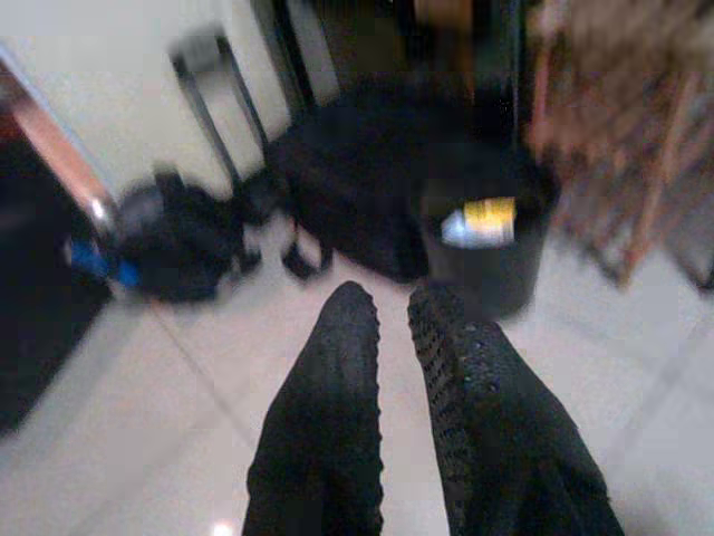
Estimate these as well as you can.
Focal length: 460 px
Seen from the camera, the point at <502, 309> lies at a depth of 813 mm.
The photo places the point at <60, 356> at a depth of 995 mm.
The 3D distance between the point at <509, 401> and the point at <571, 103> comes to 802 mm.
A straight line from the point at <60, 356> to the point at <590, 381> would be 1078 mm long.
